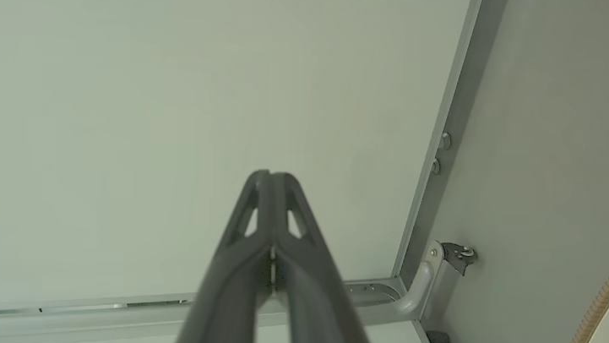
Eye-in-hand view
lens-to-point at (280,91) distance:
74 cm
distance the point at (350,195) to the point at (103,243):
54 cm
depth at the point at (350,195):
92 cm
